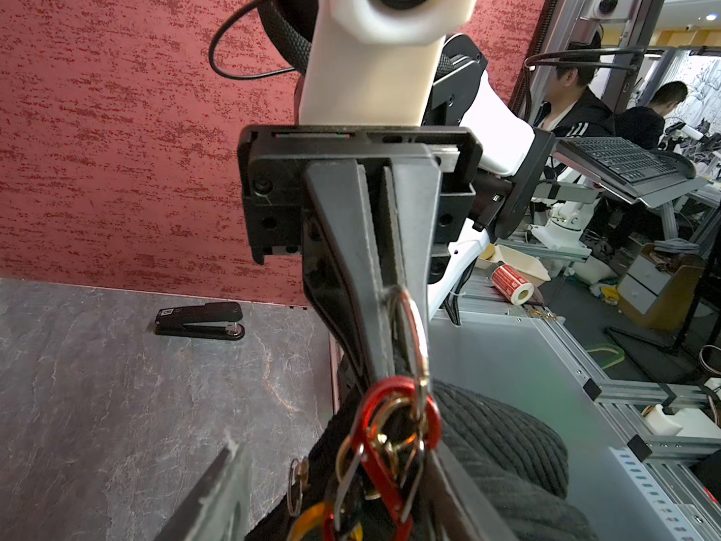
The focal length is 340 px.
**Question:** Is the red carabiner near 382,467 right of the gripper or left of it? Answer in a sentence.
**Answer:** Aligning the TCP with the red carabiner near 382,467 requires a shift to the right.

